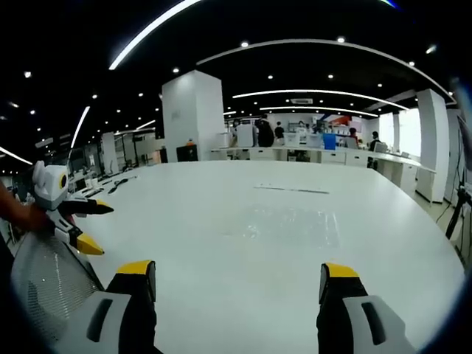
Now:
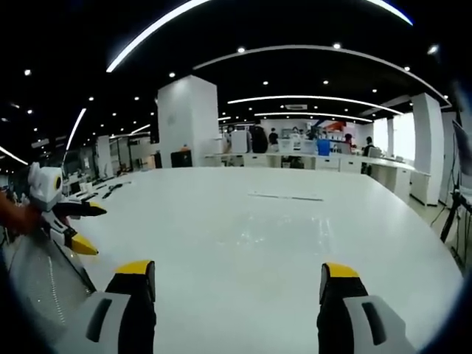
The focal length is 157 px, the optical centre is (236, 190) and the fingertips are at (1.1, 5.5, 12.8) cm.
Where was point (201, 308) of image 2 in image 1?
[204, 304]
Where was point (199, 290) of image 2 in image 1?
[202, 285]
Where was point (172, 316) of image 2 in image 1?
[175, 312]
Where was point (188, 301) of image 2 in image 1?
[191, 296]
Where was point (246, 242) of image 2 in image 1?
[251, 235]
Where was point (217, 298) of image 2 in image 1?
[220, 293]
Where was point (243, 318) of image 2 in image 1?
[246, 313]
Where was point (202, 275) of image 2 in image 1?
[206, 269]
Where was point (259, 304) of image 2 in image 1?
[263, 298]
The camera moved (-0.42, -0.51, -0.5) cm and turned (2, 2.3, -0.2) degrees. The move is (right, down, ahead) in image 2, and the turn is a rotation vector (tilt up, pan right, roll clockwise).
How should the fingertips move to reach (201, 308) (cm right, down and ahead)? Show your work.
Same point in image 1: (204, 304)
Lens distortion: too large to triangulate
Depth ≈ 17.1 cm
Right of the camera ≈ -4.9 cm
Down from the camera ≈ 16.6 cm
Offset = (right, down, depth) - fingertips = (-4.9, 16.6, 17.1) - (1.1, 5.5, 12.8) = (-6.0, 11.1, 4.3) cm
If I closed now, would that point be between the fingertips? no
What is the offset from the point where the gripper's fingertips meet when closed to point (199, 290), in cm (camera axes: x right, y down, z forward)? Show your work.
Same point in image 1: (202, 285)
Lens distortion: too large to triangulate
Depth ≈ 20.4 cm
Right of the camera ≈ -5.7 cm
Down from the camera ≈ 15.7 cm
Offset = (right, down, depth) - fingertips = (-5.7, 15.7, 20.4) - (1.1, 5.5, 12.8) = (-6.8, 10.2, 7.6) cm
If I closed now, would that point be between the fingertips? no
